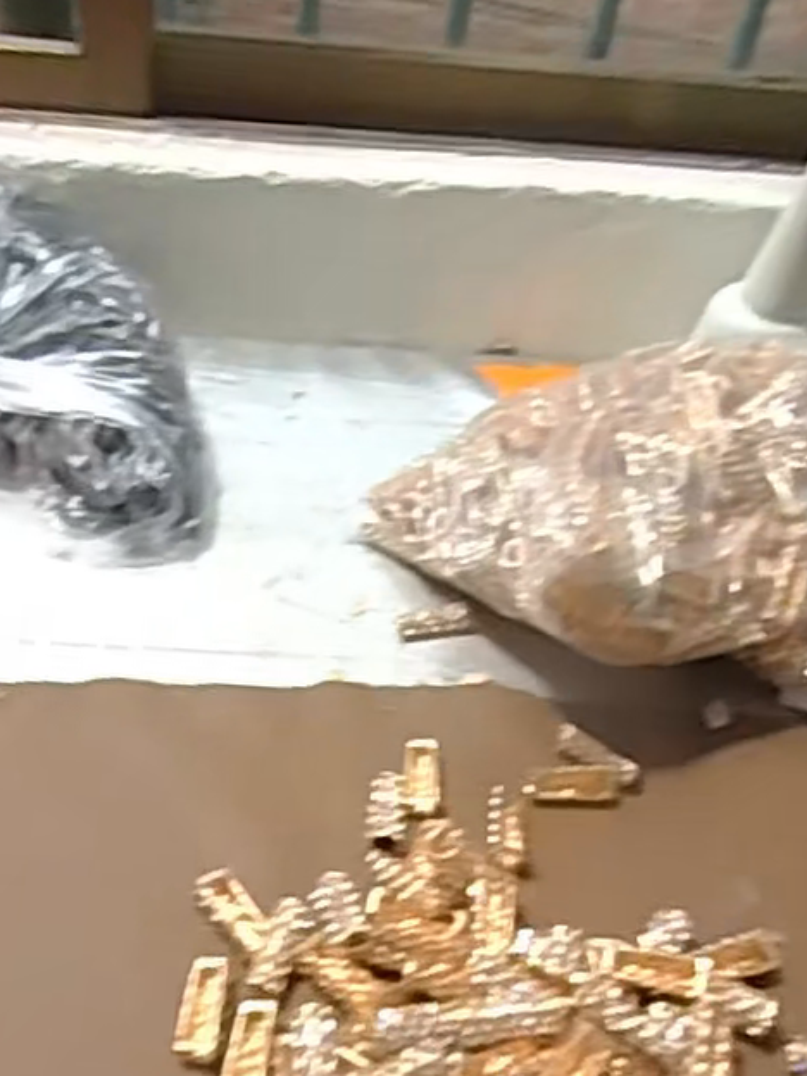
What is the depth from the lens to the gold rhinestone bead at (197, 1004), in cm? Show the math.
Opposite edges: (208, 955), (193, 1064)
True span parallel to the image plane ≈ 3.8 cm
Span in the image = sqrt((208 - 193)^2 + (1064 - 955)^2) = 110 px
Focal length ≈ 1160 px
Distance = focal length * true span / span in the image = 1160 * 3.8 / 110 = 40.1 cm
